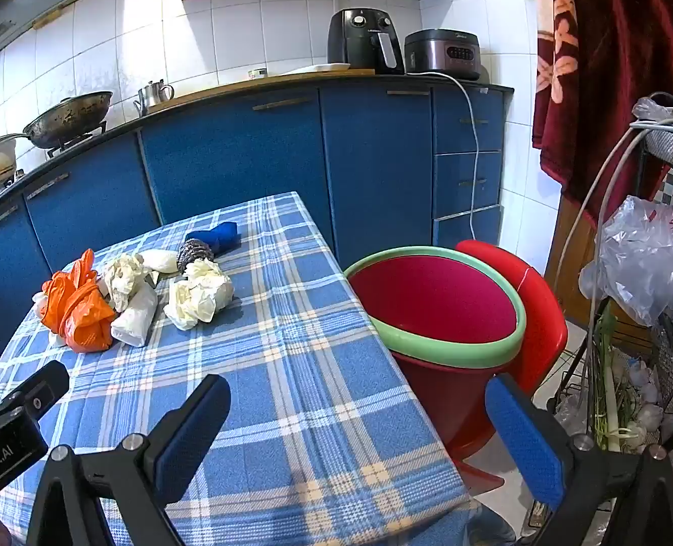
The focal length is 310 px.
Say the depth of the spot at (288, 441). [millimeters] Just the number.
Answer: 168
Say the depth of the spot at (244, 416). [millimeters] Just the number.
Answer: 186
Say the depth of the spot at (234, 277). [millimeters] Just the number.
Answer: 342
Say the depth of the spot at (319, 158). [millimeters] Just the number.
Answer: 801
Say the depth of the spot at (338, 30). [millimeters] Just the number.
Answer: 837
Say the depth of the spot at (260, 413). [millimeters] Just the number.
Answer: 187
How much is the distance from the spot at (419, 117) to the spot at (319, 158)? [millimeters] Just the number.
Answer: 353
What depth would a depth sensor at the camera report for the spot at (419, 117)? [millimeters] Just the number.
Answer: 856
